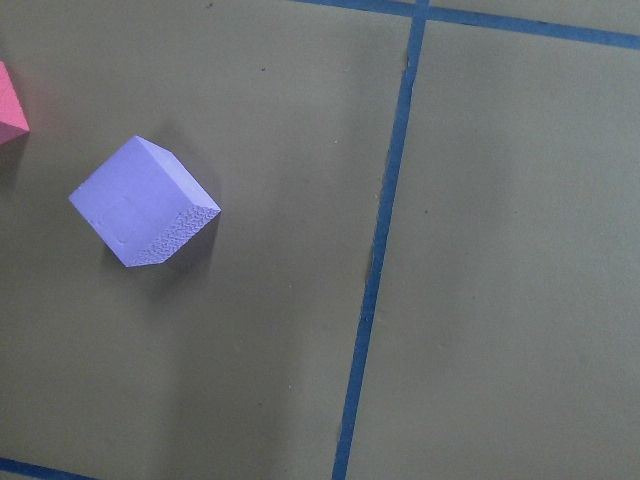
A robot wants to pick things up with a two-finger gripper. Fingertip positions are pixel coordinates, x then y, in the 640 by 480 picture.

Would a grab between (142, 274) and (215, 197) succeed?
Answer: Yes

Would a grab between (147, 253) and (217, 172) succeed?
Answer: No

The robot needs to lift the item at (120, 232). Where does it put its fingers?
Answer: [[133, 269], [223, 202]]

